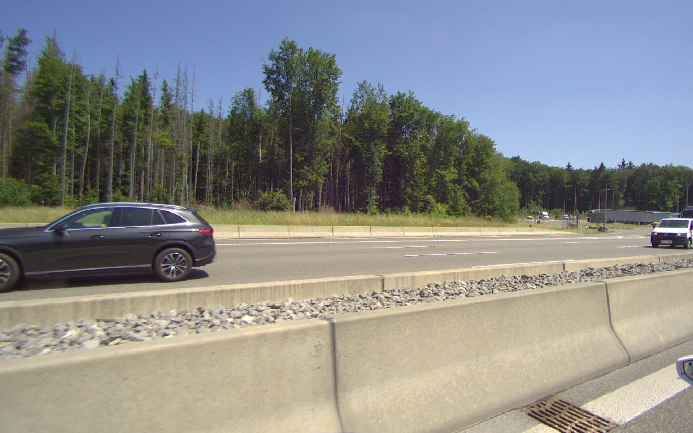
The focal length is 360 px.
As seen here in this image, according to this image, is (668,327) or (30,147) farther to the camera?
(30,147)

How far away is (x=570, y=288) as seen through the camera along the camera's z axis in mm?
3690

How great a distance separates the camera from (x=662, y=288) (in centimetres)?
484

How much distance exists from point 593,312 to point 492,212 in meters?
72.3

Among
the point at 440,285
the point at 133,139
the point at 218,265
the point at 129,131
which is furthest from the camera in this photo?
the point at 129,131

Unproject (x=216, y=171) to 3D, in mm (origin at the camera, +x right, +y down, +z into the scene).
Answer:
(-28479, -9871, 76463)

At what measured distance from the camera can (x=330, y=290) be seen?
138 inches

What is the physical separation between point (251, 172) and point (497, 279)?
59.9 m

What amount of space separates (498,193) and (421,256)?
67.0m

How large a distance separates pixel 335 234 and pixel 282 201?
2395 cm

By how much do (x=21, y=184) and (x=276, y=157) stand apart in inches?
1660

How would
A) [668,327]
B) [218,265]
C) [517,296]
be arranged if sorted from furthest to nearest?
[218,265] → [668,327] → [517,296]

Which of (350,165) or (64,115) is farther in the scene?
(350,165)

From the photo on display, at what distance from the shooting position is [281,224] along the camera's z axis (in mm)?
9056

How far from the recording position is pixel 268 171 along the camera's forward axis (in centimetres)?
6694

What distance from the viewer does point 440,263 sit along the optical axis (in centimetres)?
1128

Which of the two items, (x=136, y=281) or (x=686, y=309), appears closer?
(x=686, y=309)

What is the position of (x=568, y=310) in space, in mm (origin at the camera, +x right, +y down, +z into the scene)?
(2277, 913, 3691)

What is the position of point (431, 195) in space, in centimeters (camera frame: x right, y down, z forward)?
(1511, -420, 6559)

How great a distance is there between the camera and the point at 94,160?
56237 millimetres

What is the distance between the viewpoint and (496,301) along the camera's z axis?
3139 millimetres

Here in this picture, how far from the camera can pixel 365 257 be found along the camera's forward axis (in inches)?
498

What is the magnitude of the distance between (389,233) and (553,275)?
24077 mm
